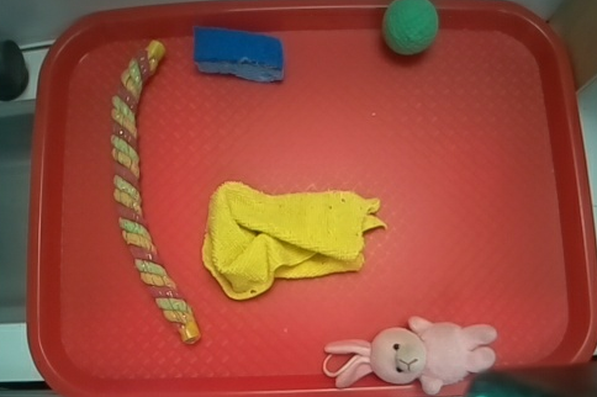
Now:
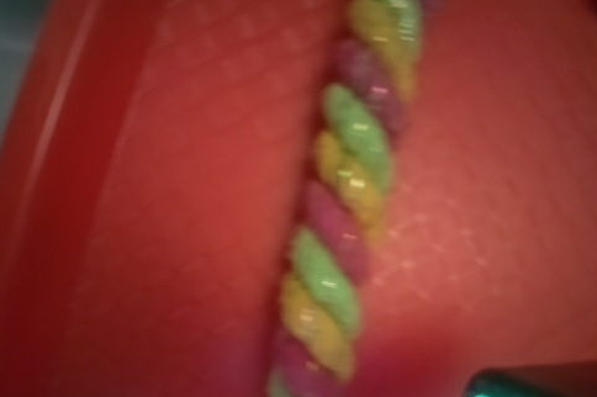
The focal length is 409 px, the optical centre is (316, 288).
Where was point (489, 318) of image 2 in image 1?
[190, 183]
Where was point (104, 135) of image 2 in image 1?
[57, 169]
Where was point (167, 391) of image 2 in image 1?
[94, 238]
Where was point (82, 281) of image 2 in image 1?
[62, 214]
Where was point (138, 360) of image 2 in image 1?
[84, 231]
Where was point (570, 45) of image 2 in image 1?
[195, 87]
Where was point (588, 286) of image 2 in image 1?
[223, 162]
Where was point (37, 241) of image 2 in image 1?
[45, 201]
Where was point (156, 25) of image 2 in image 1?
[63, 134]
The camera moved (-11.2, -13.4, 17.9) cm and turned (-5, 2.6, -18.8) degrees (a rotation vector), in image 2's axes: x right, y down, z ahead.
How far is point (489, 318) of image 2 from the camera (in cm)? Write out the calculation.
Same point in image 1: (190, 183)
Lens distortion: small
Corrected for the turn = (190, 183) rotated by (5, -2.6, 18.8) degrees = (214, 103)
Parallax in x = 214 − 489 = -275 px
Pixels from centre = 214 − 316 = -102 px
Depth = (focal length × move right − pixels from centre × move ahead) / parallax = (409 × (-11.2) − (-102) × 17.9) / (-275) = (-4580.8 − (-1825.8)) / (-275) = -2755 / (-275) = 10.0 cm
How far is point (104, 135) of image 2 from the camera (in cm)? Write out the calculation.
Same point in image 1: (57, 169)
Lens distortion: too large to triangulate
Depth ≈ 8.7 cm
